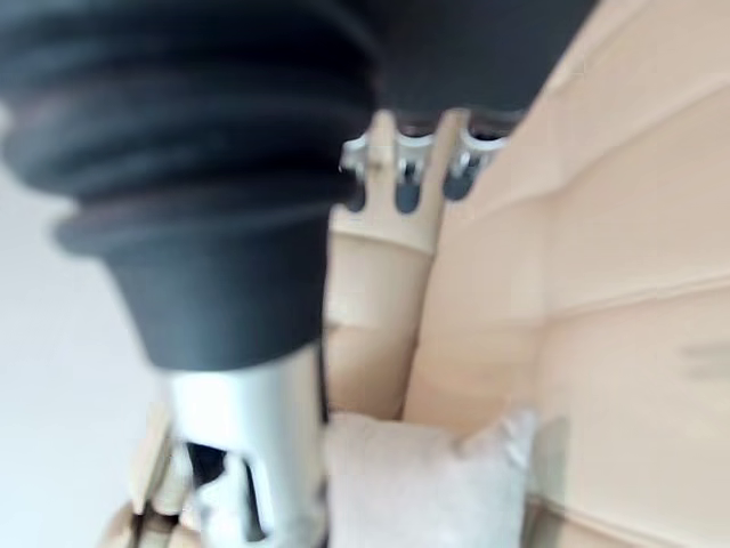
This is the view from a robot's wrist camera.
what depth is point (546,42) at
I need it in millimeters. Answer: about 77mm
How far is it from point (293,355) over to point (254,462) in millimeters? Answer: about 22mm
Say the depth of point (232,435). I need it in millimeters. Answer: about 63mm
